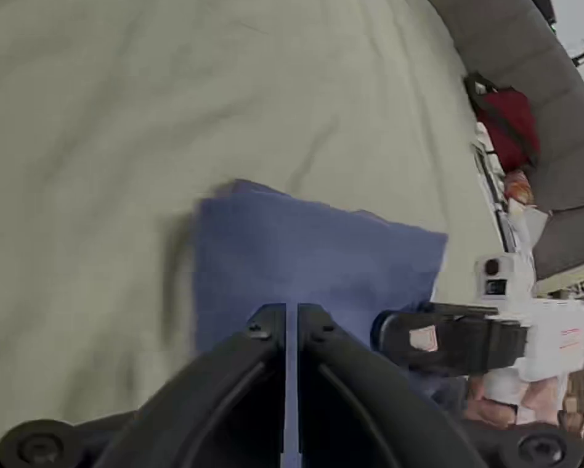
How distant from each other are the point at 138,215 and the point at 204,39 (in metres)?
0.148

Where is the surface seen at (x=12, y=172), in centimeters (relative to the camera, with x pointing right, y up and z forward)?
(-12.5, 2.0, 12.3)

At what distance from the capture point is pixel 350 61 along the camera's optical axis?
1.274 feet

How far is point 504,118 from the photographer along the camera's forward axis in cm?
79.7

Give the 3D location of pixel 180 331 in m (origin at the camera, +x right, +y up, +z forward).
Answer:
(-0.054, -0.050, 0.166)

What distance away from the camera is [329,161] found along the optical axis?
0.957 feet

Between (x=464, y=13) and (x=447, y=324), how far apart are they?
1.213m

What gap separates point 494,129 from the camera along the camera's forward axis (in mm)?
806

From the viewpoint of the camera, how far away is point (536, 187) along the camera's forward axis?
835 millimetres

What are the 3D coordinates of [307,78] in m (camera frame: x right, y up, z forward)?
(0.015, 0.146, 0.307)

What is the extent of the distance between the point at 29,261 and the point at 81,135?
6.8 centimetres

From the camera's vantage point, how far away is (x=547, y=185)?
0.813m

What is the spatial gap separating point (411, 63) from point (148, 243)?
0.599 m

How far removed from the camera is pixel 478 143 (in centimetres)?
77.8

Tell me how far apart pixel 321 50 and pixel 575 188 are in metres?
0.859

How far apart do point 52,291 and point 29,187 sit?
4.7cm

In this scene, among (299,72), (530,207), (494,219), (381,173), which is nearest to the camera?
(299,72)

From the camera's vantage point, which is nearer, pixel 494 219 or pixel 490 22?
pixel 494 219

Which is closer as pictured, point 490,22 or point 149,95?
point 149,95

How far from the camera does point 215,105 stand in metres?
0.218

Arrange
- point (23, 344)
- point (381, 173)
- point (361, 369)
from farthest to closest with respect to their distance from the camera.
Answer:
point (381, 173), point (23, 344), point (361, 369)

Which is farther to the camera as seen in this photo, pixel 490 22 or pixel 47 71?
pixel 490 22

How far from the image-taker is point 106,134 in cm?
16.0
